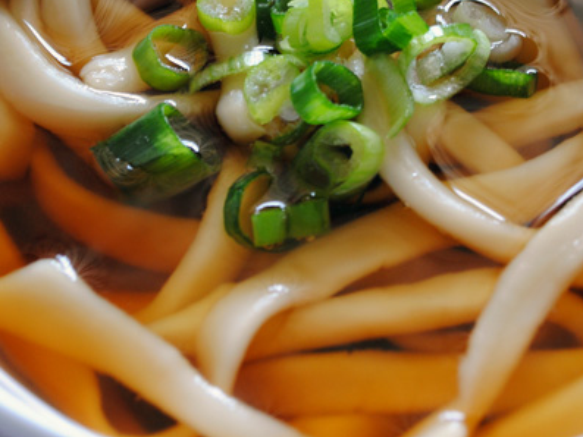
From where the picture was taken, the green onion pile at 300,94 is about 0.233 m away.
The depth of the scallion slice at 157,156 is 0.237 m.
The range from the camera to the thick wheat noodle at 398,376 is 0.223 m.
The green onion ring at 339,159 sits 0.234 m from the camera.
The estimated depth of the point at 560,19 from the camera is 0.266 m.
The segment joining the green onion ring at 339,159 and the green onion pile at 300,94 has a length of 0.013 m.
